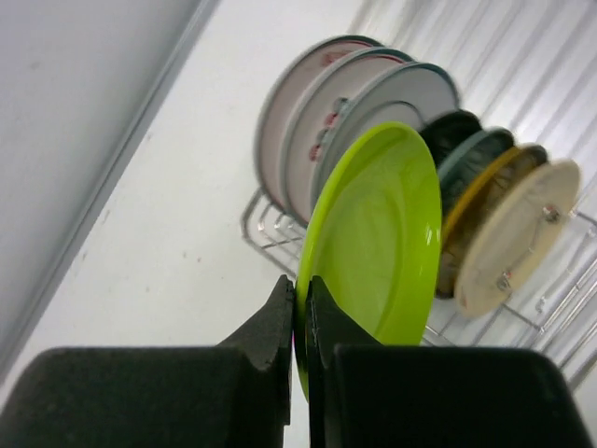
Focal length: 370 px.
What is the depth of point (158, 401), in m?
0.031
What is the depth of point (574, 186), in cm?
29.0
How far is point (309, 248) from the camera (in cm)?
12.3
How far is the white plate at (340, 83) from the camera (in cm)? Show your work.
True size: about 13.7 cm
Edges: (283, 193), (375, 48)
Apparent size = sqrt((375 - 283)^2 + (193 - 48)^2) = 172 px
Distance from the camera = focal length * true size / apparent size = 370 * 13.7 / 172 = 29.5 cm
